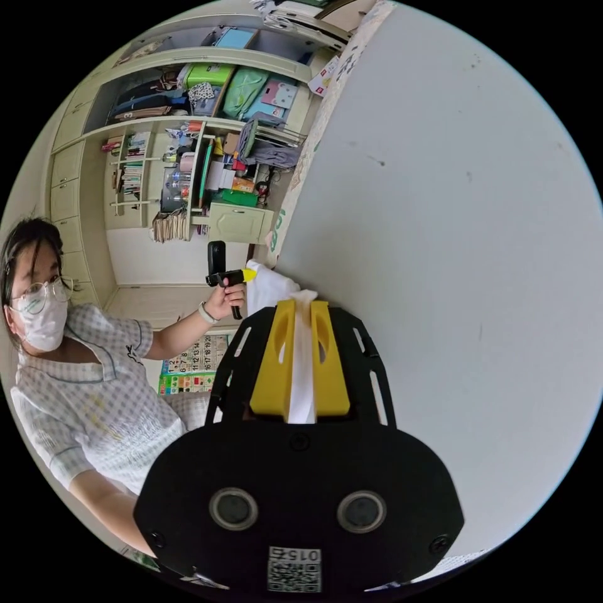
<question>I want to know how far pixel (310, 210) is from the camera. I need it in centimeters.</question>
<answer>17.8 centimeters</answer>
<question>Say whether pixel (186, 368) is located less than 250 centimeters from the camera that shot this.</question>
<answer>Yes</answer>
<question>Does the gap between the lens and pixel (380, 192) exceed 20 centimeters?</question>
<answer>No</answer>
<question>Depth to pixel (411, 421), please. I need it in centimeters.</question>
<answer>7.8 centimeters</answer>
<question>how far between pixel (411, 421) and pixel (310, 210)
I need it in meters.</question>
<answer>0.204 meters</answer>
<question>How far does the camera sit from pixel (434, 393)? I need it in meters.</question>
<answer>0.069 meters</answer>
